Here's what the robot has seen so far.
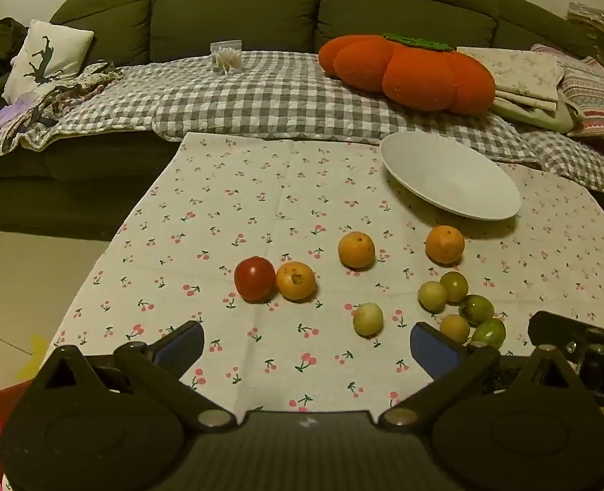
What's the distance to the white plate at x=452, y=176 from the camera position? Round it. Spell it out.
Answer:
Forty-three centimetres.
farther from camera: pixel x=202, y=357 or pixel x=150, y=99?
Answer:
Pixel x=150, y=99.
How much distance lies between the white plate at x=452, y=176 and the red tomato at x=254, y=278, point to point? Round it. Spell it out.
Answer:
Thirty-four centimetres.
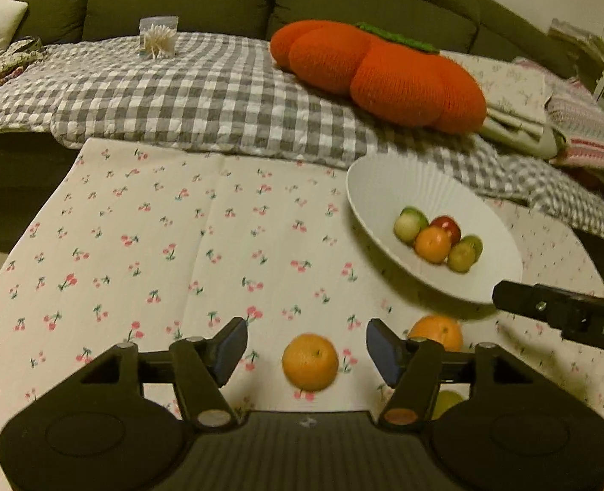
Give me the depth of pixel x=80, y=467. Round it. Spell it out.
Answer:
Four centimetres.
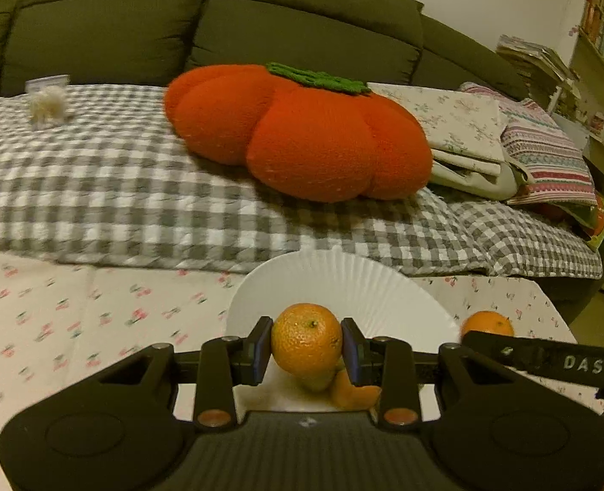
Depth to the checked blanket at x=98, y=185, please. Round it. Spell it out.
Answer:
Twenty-six centimetres.
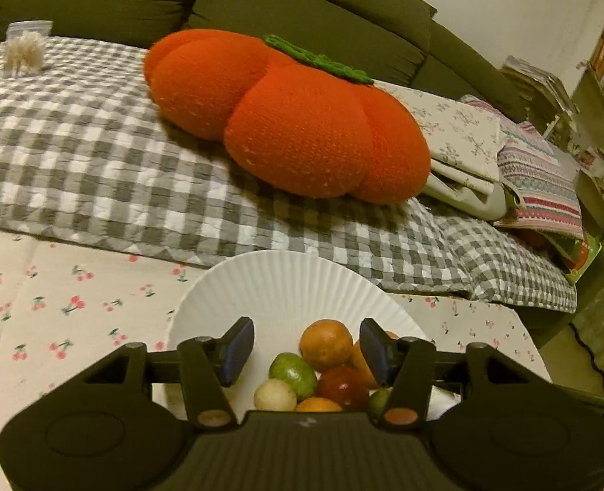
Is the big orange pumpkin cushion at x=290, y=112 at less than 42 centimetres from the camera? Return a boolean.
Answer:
True
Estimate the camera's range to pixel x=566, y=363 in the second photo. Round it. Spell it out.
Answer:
Twenty-three centimetres.
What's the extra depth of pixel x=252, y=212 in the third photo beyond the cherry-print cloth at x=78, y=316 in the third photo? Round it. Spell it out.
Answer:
Ten centimetres.
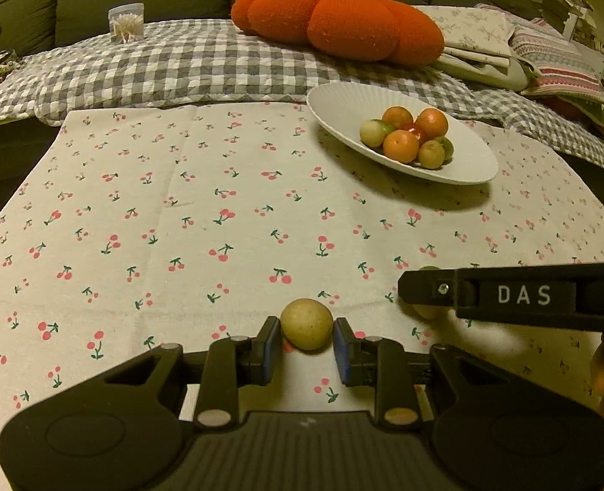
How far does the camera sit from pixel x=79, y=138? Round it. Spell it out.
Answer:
Twenty-nine centimetres.
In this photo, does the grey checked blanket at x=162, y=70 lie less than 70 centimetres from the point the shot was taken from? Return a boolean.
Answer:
True
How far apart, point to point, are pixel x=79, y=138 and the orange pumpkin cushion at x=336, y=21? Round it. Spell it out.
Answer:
Thirty-five centimetres.
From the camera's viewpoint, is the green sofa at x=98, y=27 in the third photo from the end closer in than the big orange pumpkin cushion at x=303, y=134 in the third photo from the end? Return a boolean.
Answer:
False
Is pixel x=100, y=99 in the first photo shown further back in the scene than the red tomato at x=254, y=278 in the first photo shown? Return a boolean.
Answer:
True
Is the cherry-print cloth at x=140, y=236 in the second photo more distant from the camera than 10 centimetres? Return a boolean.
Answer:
True
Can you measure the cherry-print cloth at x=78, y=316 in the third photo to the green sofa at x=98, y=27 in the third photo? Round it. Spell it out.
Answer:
Seventy-two centimetres.
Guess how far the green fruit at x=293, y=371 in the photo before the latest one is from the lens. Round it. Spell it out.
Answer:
Eighteen centimetres.
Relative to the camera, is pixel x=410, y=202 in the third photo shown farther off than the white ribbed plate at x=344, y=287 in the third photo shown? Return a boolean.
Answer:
True
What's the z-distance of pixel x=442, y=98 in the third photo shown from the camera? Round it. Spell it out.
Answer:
Fifty-eight centimetres.
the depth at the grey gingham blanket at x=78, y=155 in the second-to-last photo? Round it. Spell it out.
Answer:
Twenty centimetres.
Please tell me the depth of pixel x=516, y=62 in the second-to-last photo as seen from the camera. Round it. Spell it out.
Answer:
Eighty-nine centimetres.
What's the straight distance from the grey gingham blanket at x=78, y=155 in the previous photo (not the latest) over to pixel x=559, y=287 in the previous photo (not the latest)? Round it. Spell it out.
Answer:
Eighty-eight centimetres.
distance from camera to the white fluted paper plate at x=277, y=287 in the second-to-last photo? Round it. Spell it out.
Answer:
Twenty-three centimetres.
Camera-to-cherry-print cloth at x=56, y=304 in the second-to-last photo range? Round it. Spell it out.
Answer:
Seventeen centimetres.
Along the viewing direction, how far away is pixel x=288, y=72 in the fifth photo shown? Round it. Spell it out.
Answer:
Thirty-seven centimetres.
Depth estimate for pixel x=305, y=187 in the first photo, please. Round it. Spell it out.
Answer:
Forty centimetres.
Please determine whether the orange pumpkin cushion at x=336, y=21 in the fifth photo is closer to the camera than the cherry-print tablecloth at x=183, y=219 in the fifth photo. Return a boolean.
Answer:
False
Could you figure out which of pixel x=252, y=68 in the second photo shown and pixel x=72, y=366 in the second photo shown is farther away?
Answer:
Pixel x=252, y=68 in the second photo shown.
